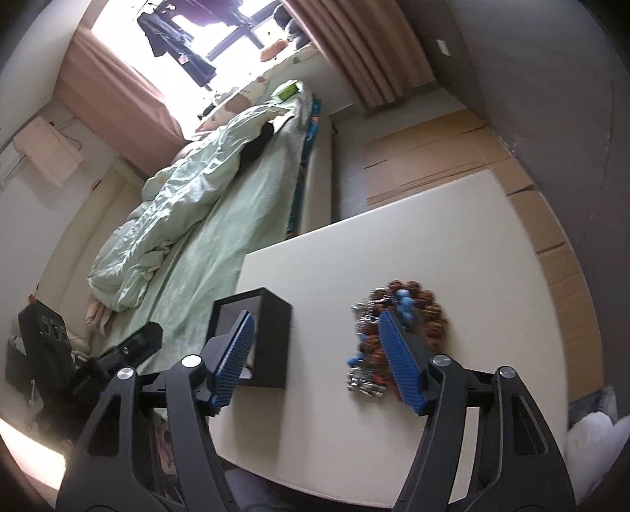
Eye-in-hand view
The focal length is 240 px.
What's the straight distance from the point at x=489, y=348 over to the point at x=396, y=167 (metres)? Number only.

1.029

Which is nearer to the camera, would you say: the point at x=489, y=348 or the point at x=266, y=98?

point at x=489, y=348

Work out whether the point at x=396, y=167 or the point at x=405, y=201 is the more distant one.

point at x=396, y=167

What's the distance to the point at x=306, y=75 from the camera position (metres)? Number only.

1.331

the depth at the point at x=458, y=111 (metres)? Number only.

0.995

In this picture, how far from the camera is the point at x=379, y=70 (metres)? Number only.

1.153

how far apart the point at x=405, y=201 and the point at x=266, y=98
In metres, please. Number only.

1.646

